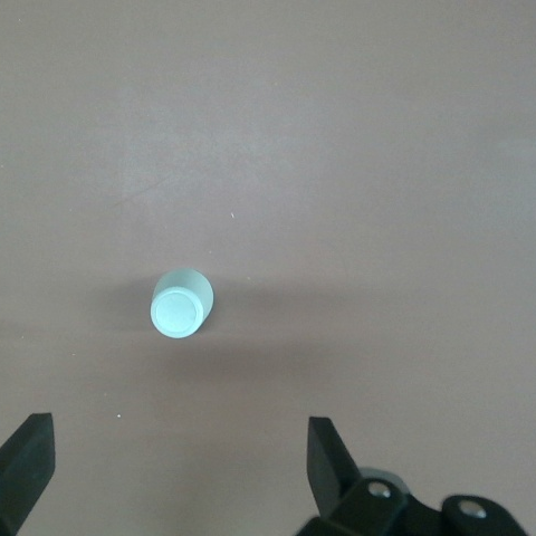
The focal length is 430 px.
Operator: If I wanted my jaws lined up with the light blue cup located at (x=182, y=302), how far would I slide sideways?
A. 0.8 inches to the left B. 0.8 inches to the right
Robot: A
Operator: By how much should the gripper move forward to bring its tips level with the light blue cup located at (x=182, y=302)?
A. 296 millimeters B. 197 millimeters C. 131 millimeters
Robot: A
